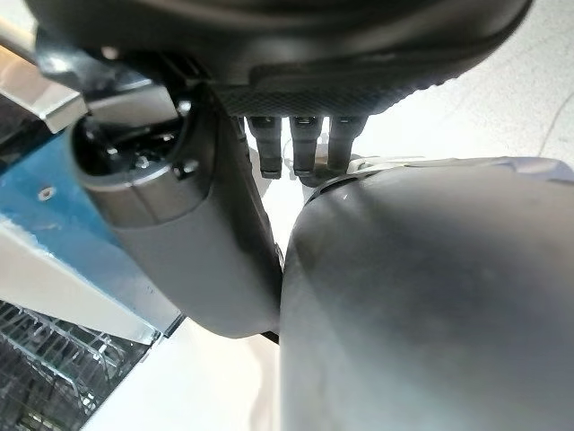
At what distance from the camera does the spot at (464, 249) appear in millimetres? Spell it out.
Sixty-four millimetres

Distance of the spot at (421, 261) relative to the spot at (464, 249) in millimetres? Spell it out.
Ten millimetres

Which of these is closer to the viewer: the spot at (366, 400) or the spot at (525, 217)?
The spot at (366, 400)

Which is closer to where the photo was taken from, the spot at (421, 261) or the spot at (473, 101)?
The spot at (421, 261)

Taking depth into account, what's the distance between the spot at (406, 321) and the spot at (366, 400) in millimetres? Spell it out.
Seventeen millimetres

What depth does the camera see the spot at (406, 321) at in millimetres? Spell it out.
Fifty-five millimetres

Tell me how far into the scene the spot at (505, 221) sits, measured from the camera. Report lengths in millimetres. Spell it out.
Sixty-nine millimetres

